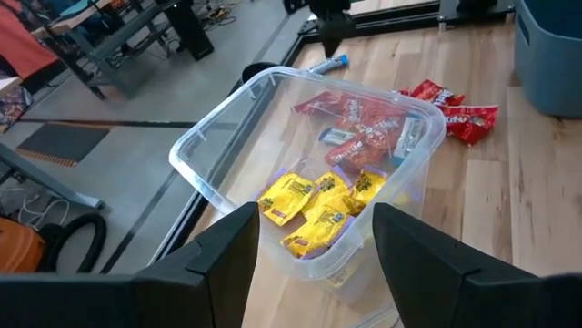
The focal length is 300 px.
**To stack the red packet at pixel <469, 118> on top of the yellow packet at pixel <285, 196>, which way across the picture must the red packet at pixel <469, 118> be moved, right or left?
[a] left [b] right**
[a]

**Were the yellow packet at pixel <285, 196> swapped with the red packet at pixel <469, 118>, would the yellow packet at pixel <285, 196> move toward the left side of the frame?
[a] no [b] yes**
[a]

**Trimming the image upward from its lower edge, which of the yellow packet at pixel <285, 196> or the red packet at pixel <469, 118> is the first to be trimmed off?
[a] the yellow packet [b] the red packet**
[a]

